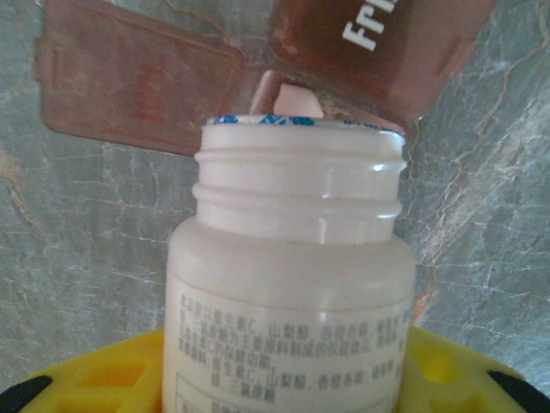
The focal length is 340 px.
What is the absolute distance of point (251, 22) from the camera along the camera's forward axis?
9.1cm

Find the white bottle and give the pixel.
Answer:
[288, 284]

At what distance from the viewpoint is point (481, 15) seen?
0.065 m

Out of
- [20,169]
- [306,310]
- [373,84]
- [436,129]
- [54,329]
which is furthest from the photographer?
[54,329]

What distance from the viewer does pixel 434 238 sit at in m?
0.111

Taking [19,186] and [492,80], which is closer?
[492,80]

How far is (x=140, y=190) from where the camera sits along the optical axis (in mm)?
123

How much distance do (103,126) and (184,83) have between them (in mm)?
20

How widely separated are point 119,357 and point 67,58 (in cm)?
6.1

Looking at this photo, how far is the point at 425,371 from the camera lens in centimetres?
6.9

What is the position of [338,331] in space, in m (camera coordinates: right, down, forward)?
(0.010, 0.018, 0.049)

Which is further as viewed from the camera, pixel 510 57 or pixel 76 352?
pixel 76 352

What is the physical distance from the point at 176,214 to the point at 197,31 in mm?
62

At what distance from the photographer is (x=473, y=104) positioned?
9.1 cm

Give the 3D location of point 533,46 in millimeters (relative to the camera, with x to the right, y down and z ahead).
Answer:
(65, -40, 83)

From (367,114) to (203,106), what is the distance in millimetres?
39

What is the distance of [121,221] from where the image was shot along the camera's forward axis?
0.131 metres

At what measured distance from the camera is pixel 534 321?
0.119 m
